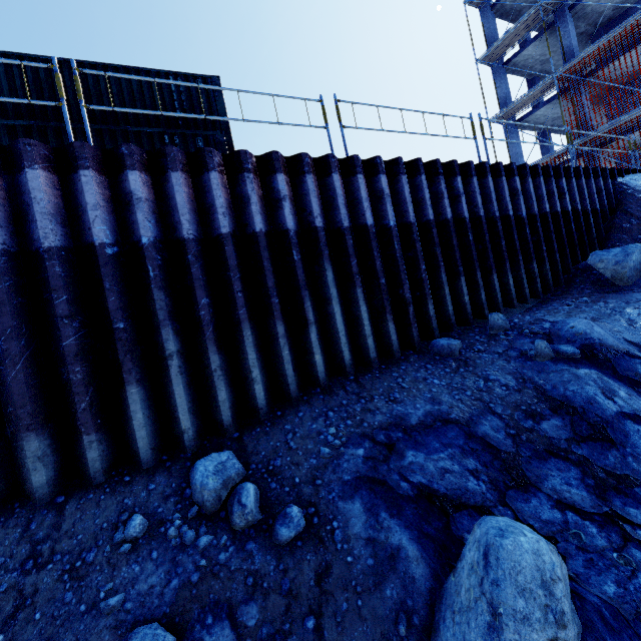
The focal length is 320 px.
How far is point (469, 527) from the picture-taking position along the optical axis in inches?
120

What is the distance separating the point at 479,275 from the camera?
671 centimetres

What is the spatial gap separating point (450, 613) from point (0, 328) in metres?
4.89

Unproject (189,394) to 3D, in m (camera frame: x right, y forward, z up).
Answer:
(-1.71, 4.19, -0.96)

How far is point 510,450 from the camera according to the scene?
148 inches

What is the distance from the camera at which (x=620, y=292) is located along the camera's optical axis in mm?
6727

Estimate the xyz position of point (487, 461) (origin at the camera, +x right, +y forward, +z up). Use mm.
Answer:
(1903, 3658, -1606)

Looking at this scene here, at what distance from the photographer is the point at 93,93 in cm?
843

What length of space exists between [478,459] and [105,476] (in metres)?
4.30

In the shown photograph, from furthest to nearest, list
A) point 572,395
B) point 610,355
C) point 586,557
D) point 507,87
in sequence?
1. point 507,87
2. point 610,355
3. point 572,395
4. point 586,557

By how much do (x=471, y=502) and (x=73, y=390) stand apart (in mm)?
4463

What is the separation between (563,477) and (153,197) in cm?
590

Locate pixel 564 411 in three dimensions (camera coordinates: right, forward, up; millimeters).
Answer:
(3076, 4043, -1143)

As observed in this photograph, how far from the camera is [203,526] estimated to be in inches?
129

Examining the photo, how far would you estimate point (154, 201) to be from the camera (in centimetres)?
427

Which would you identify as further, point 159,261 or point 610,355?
point 610,355

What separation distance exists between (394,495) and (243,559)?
1575 mm

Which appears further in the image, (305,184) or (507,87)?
(507,87)

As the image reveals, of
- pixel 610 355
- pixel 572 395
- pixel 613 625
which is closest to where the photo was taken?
pixel 613 625

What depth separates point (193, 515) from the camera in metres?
3.39

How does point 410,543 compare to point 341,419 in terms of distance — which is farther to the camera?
point 341,419

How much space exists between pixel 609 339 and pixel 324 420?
4557 millimetres

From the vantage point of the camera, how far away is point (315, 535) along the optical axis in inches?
123
